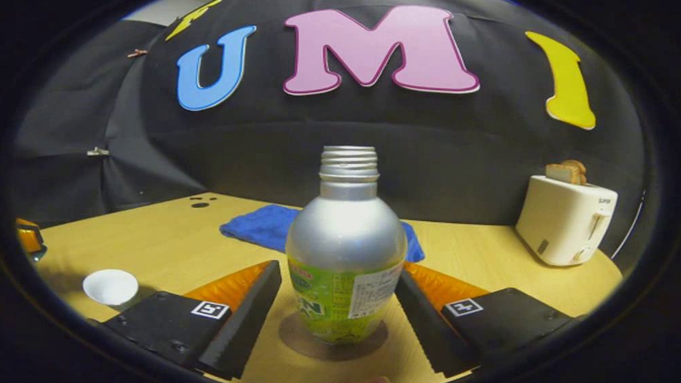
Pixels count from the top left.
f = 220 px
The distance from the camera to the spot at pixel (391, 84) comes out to 41.6 cm.
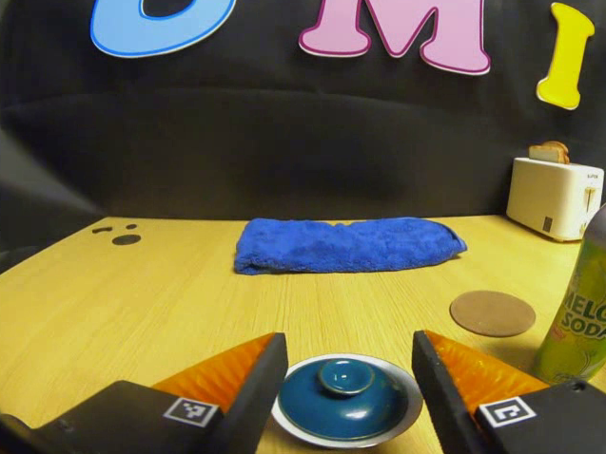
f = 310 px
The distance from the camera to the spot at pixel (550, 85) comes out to 41.8 cm.
